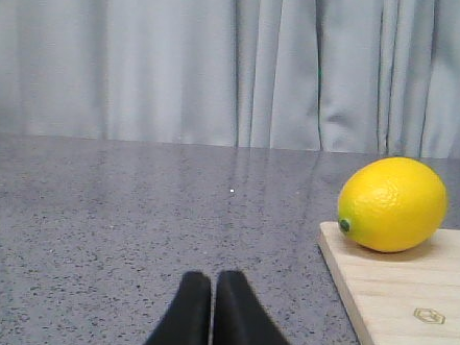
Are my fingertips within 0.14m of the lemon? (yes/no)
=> no
